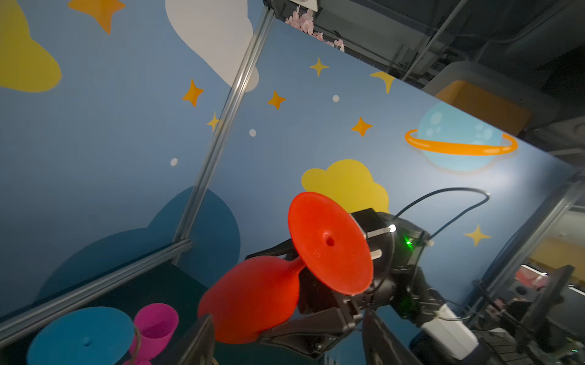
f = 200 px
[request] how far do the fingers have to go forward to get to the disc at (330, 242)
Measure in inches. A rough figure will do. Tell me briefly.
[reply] Estimated 2 inches.
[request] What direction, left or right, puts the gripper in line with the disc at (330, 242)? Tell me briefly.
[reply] Right, I think.
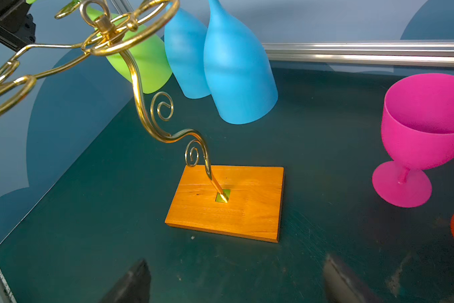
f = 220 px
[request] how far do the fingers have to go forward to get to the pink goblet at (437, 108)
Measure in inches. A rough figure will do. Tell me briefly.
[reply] Estimated 7 inches.
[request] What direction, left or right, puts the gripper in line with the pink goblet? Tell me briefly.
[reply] Right, I think.
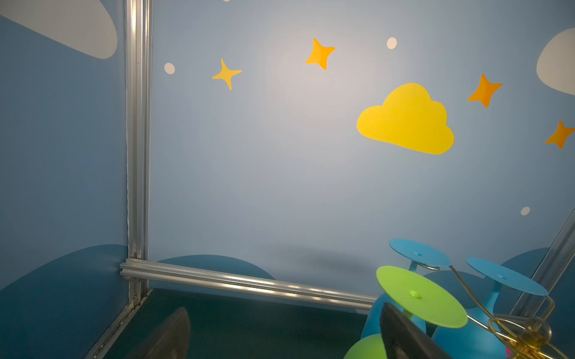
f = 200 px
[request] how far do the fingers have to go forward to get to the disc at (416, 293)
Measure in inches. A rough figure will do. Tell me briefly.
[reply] Estimated 3 inches.
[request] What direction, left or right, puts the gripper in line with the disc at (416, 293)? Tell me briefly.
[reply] Right, I think.
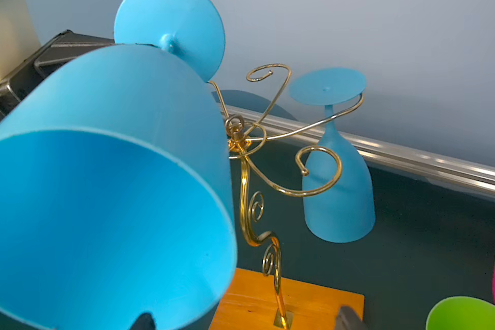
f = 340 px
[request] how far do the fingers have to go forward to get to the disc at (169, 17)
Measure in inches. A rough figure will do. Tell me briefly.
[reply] Estimated 7 inches.
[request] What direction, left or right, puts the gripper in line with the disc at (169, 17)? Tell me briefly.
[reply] Left, I think.
